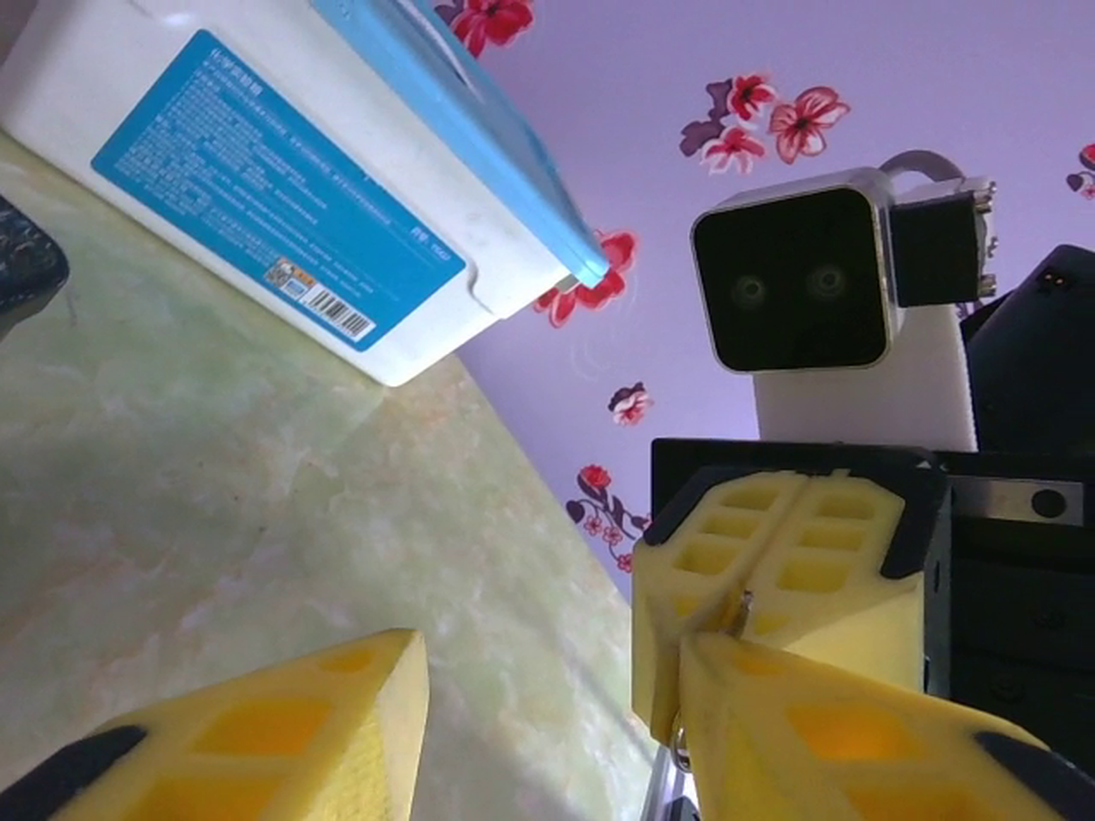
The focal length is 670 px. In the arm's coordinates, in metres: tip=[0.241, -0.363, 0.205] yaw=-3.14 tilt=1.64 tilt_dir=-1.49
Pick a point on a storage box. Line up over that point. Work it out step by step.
Storage box: at (69, 103)
Where the gripper would land: below the image
Gap right in the image ≈ -0.213 m
Gap up in the image ≈ 0.278 m
Image right, in the arm's axes = (cos(yaw), sin(yaw)) = (cos(-3.14), sin(-3.14)) = (-1.000, -0.002)
Image up, in the arm's axes = (-sin(yaw), cos(yaw)) = (0.002, -1.000)
Move = gap right * image right + gap up * image up = -0.213 * (-1.000, -0.002) + 0.278 * (0.002, -1.000) = (0.214, -0.278) m
New position = tip + move = (0.241, -0.363) + (0.214, -0.278) = (0.455, -0.641) m
Length of the move = sqrt(0.214^2 + (-0.278)^2) = 0.351 m
Lined up before the move (within 0.02 m)? 0.351 >= 0.02, so no
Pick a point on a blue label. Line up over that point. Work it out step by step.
Blue label: at (259, 180)
Where the gripper would land: below the image
Gap right in the image ≈ -0.135 m
Gap up in the image ≈ 0.306 m
Image right, in the arm's axes = (cos(yaw), sin(yaw)) = (cos(-3.14), sin(-3.14)) = (-1.000, -0.002)
Image up, in the arm's axes = (-sin(yaw), cos(yaw)) = (0.002, -1.000)
Move = gap right * image right + gap up * image up = -0.135 * (-1.000, -0.002) + 0.306 * (0.002, -1.000) = (0.136, -0.306) m
New position = tip + move = (0.241, -0.363) + (0.136, -0.306) = (0.377, -0.669) m
Length of the move = sqrt(0.136^2 + (-0.306)^2) = 0.335 m
Lined up before the move (within 0.02 m)? 0.335 >= 0.02, so no
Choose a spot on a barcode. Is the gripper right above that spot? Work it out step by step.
Barcode: at (337, 315)
Where the gripper would land: below the image
Gap right in the image ≈ -0.055 m
Gap up in the image ≈ 0.345 m
Image right, in the arm's axes = (cos(yaw), sin(yaw)) = (cos(-3.14), sin(-3.14)) = (-1.000, -0.002)
Image up, in the arm's axes = (-sin(yaw), cos(yaw)) = (0.002, -1.000)
Move = gap right * image right + gap up * image up = -0.055 * (-1.000, -0.002) + 0.345 * (0.002, -1.000) = (0.056, -0.345) m
New position = tip + move = (0.241, -0.363) + (0.056, -0.345) = (0.297, -0.708) m
Length of the move = sqrt(0.056^2 + (-0.345)^2) = 0.350 m
Lined up (within 0.02 m)? 0.350 >= 0.02, so no
